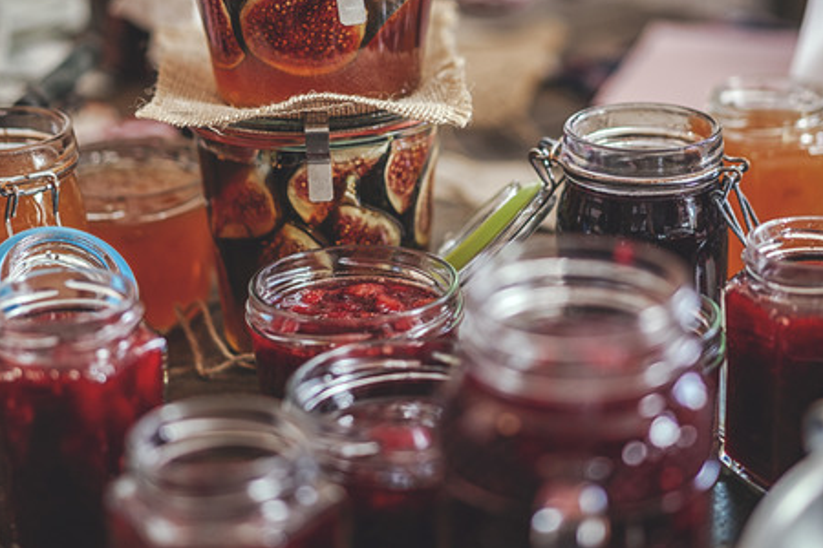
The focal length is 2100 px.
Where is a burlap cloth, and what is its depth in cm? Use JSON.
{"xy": [196, 75], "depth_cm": 86.2}
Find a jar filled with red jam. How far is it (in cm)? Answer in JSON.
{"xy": [55, 404], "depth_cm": 69.5}
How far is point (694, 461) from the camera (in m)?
0.644
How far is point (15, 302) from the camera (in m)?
0.720
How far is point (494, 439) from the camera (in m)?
0.626
